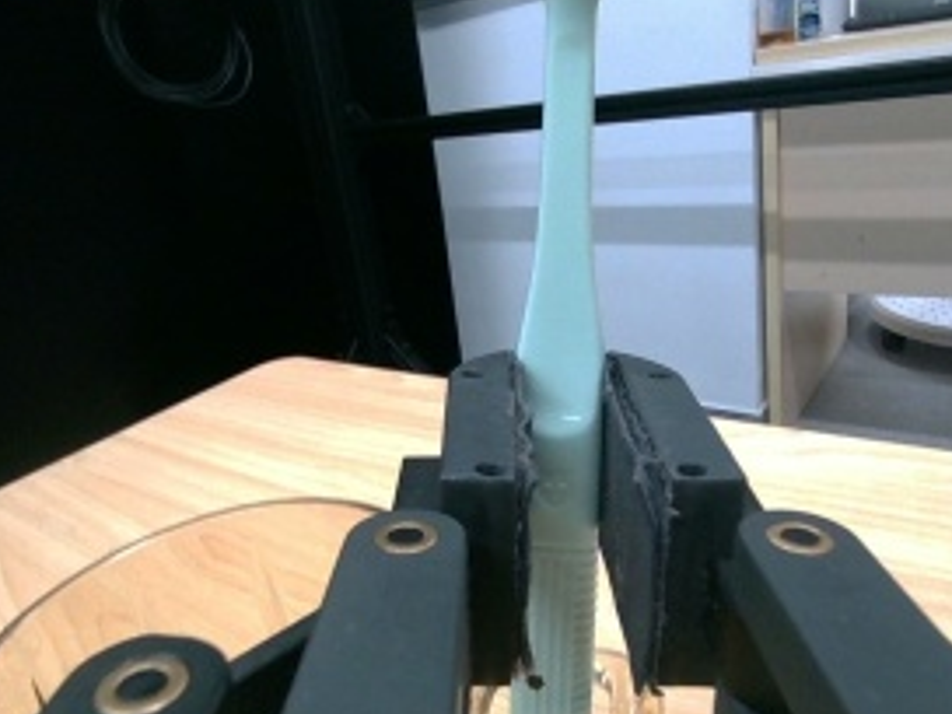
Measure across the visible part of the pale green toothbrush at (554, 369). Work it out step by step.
True size ≈ 1.1 cm
Edge pixels: (519, 369), (599, 371)
Apparent size = √((599 - 519)² + (371 - 369)²) = 80 px
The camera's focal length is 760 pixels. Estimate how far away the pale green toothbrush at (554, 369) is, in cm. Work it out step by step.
Depth = focal length · true size / apparent size = 760 · 1.1 / 80 = 10.5 cm
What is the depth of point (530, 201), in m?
1.516
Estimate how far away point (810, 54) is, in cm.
115.2
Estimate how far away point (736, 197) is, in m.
1.308
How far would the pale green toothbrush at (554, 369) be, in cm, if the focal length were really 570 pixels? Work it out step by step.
Depth = focal length · true size / apparent size = 570 · 1.1 / 80 = 7.8 cm
